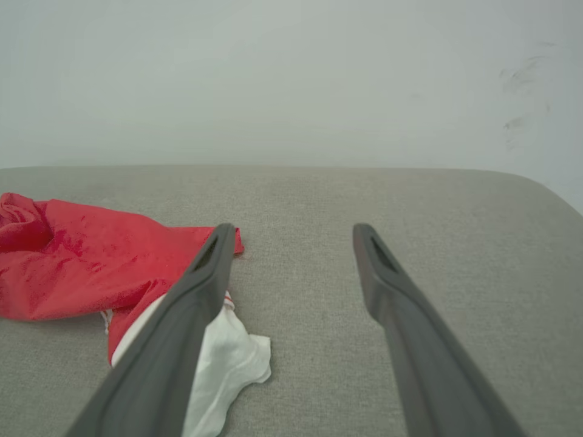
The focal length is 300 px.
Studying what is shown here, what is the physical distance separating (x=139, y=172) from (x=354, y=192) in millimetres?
352

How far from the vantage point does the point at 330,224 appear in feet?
1.161

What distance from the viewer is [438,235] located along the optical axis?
339 mm

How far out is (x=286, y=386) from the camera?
21.7cm

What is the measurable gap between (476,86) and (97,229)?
0.657m

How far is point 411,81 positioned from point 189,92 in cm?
44.7

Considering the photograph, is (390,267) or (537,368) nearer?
(390,267)

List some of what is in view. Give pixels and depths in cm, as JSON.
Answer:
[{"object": "garment", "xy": [60, 261], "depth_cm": 28.3}]

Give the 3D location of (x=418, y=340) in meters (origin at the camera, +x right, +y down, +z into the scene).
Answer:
(0.029, 0.028, 0.067)

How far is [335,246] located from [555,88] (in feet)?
1.841

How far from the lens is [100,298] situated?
0.221 m

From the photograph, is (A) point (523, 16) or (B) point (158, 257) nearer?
(B) point (158, 257)

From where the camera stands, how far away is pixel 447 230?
1.131 feet

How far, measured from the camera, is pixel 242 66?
1.884ft

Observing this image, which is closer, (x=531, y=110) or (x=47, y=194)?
(x=47, y=194)

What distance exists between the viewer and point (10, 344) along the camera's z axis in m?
0.245

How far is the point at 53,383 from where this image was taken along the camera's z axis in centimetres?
22.2

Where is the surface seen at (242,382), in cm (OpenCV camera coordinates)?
(-3.7, 12.0, 21.5)
